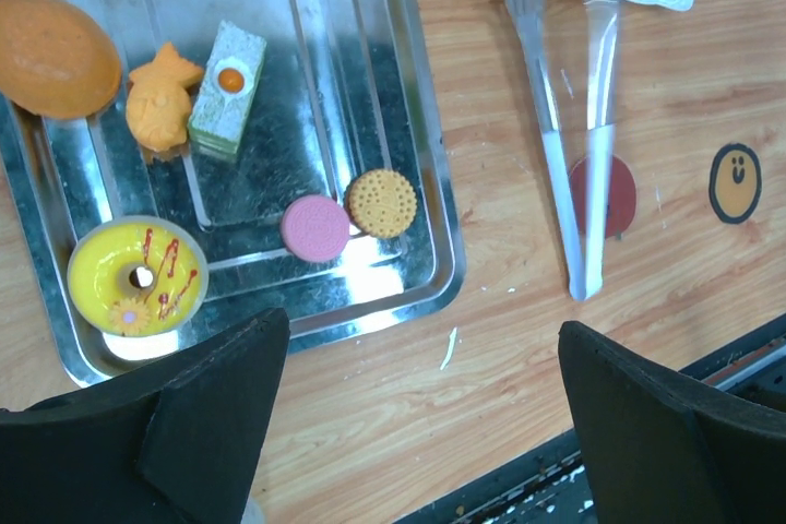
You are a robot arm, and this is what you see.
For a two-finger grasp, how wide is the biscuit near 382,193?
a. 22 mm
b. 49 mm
b
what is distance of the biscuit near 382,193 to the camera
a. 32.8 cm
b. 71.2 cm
a
